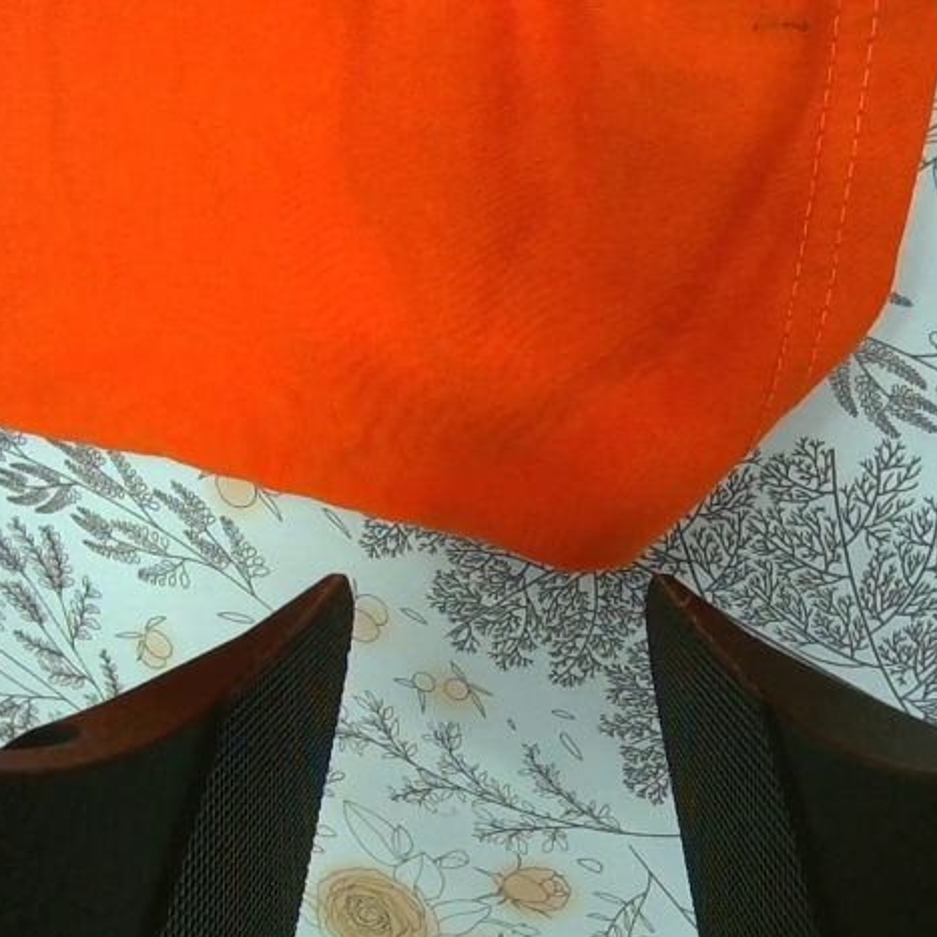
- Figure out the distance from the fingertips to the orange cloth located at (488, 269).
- 67 mm
